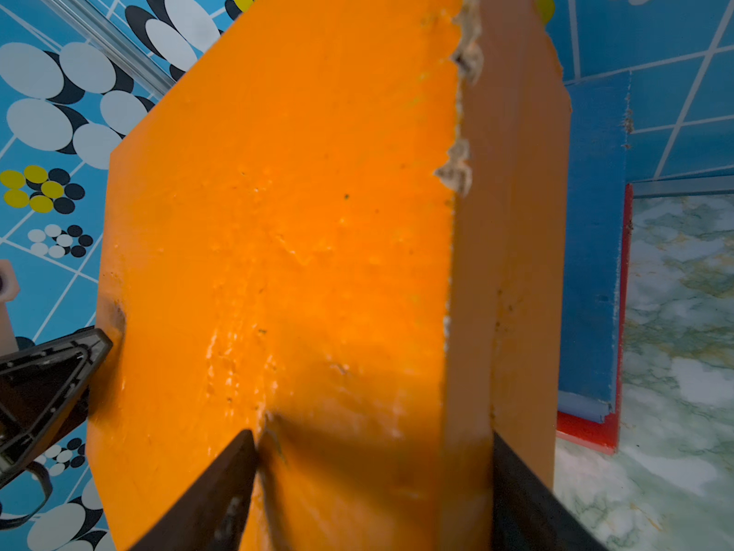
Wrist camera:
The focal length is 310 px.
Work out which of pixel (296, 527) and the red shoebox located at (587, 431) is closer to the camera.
pixel (296, 527)
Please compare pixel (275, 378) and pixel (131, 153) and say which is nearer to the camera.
pixel (275, 378)
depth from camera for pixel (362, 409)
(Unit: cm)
approximately 6.9 centimeters
